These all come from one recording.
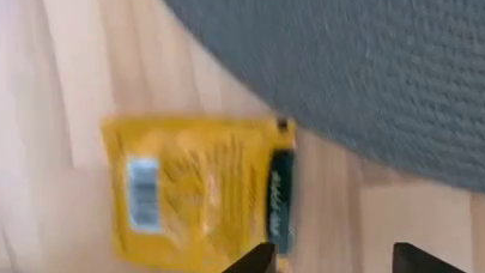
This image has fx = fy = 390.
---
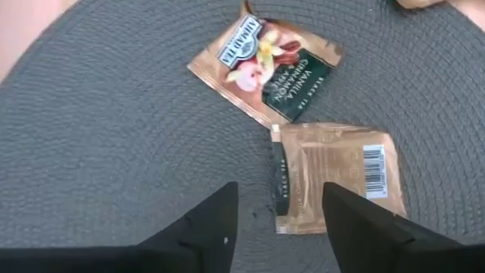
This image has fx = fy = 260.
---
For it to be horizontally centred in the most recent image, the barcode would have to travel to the left.
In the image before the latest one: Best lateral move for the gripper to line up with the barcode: left.
